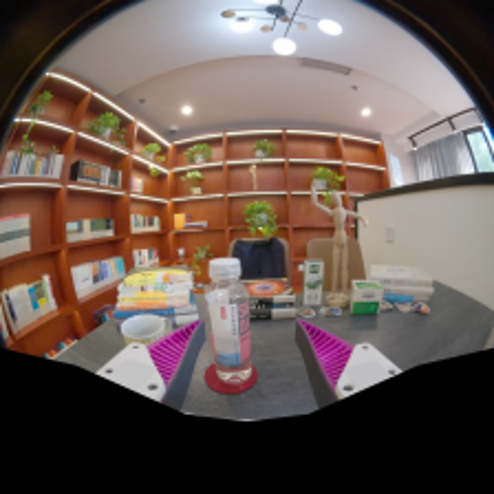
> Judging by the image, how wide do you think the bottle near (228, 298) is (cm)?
4.5 cm
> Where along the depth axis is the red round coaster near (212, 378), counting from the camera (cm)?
24.6 cm
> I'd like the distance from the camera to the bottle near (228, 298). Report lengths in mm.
207 mm
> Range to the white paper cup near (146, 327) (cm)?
27.8 cm
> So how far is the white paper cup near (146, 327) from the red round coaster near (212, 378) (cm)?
14.1 cm
